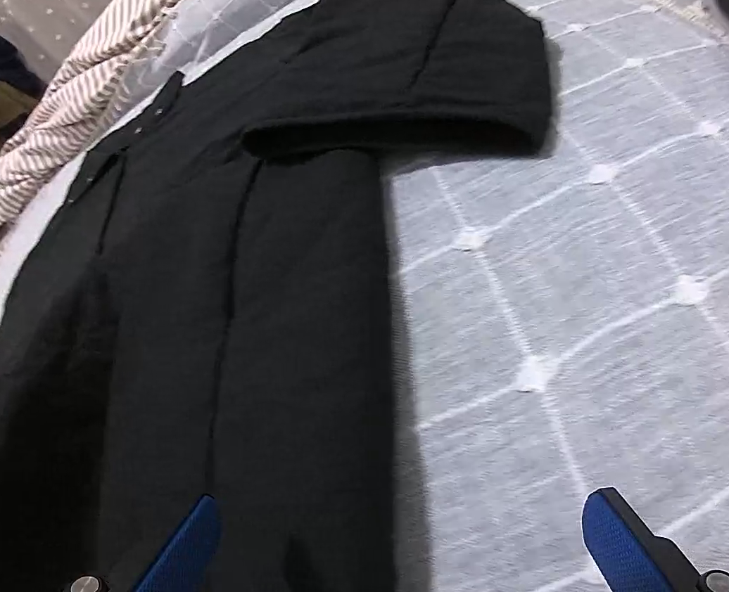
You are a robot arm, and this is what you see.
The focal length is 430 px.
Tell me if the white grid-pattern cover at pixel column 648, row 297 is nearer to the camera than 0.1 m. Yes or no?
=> no
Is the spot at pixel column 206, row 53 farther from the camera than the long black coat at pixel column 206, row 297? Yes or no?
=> yes
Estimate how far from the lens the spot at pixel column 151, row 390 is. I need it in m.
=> 0.215 m
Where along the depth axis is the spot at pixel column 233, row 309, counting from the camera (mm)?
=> 214 mm
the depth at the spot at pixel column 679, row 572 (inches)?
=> 2.2 in
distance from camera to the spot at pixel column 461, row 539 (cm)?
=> 13.0 cm
